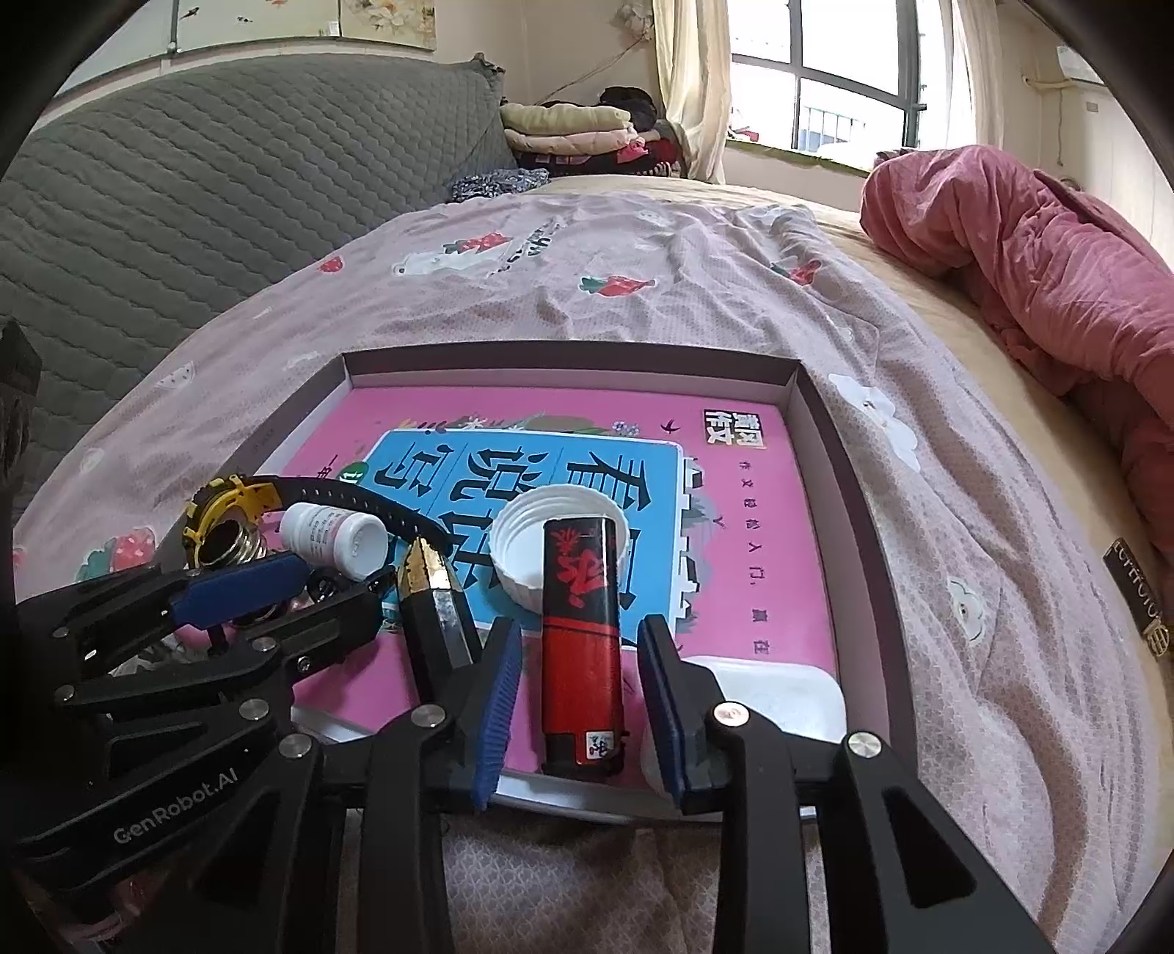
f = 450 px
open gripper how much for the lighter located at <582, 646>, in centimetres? 2.3 centimetres
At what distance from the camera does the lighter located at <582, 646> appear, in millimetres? 123 millimetres
